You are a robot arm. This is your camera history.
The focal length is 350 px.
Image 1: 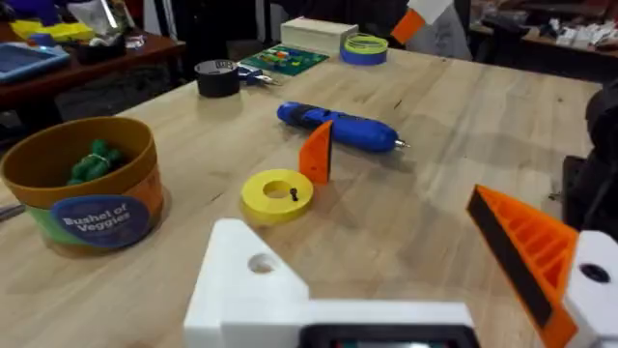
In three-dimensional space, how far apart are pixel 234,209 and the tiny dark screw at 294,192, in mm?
76 millimetres
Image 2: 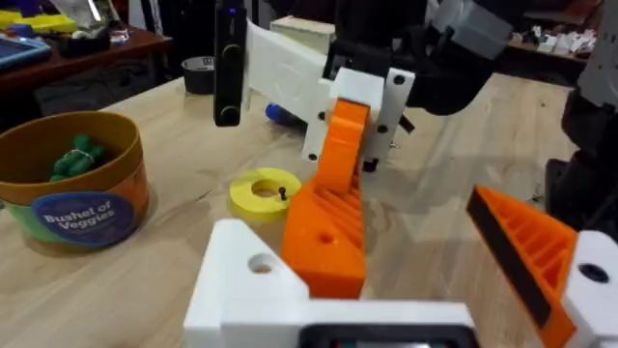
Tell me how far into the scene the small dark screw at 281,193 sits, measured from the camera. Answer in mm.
419 millimetres
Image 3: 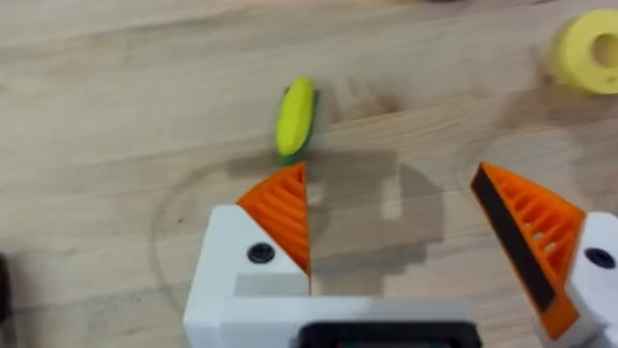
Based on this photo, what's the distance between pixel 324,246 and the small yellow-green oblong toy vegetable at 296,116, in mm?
136 millimetres
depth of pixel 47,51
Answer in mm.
390 millimetres
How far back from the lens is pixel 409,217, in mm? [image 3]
367 millimetres
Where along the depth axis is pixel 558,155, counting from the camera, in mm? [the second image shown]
555 millimetres
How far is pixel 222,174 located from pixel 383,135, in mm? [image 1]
235 millimetres
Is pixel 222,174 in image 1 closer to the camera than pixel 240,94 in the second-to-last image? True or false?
False
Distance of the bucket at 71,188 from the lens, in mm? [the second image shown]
302 millimetres
